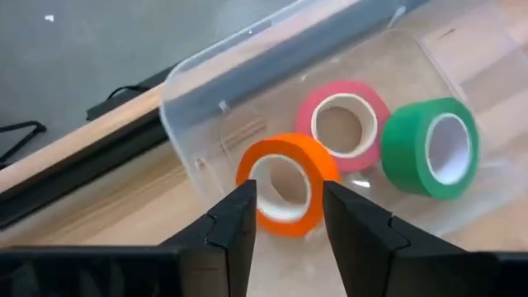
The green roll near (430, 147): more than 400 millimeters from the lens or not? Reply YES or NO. NO
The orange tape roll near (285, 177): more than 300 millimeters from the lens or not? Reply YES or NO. NO
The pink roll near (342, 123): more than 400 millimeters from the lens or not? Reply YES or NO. NO
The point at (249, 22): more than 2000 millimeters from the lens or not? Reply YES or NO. NO
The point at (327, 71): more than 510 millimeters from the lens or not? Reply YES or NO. NO
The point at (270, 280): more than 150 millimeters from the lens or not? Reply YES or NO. YES
